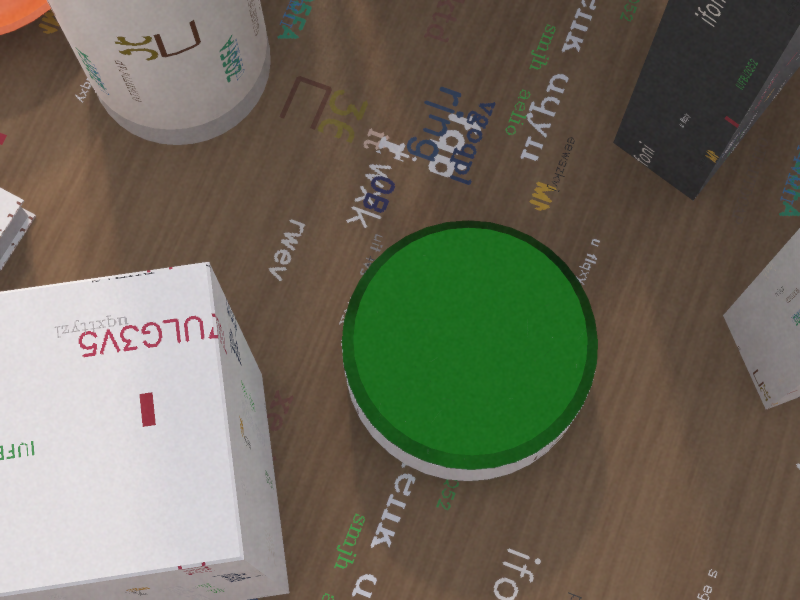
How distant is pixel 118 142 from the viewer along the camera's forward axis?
507 mm

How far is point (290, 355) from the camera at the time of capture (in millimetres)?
485

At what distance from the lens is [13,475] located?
1.104 feet

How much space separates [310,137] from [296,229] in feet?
0.118

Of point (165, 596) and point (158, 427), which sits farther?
point (165, 596)

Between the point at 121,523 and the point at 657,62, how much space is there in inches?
8.72

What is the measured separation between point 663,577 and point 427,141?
0.177 metres

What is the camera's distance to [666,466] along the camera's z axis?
1.555 feet

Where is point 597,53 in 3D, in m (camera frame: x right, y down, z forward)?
(0.074, -0.093, 0.516)

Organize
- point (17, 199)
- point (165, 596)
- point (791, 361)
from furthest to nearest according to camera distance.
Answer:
point (17, 199), point (791, 361), point (165, 596)

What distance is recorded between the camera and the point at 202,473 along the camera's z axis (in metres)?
0.337

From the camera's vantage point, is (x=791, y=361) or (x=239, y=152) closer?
(x=791, y=361)

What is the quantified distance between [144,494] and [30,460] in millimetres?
30

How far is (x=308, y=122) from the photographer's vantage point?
20.02 inches

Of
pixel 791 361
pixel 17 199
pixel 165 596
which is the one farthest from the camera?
pixel 17 199

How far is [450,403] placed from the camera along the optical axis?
17.50 inches

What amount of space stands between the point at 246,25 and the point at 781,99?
0.201 meters

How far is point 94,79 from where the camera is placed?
1.549 feet

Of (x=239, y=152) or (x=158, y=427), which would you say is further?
(x=239, y=152)

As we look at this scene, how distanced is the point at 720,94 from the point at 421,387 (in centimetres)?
13.2

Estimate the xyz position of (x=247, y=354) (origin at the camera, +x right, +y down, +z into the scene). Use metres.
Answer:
(-0.048, 0.017, 0.432)

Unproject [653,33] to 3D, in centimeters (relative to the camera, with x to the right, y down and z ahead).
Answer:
(9.6, -10.1, 51.8)

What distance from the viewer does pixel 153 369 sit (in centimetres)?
34.4
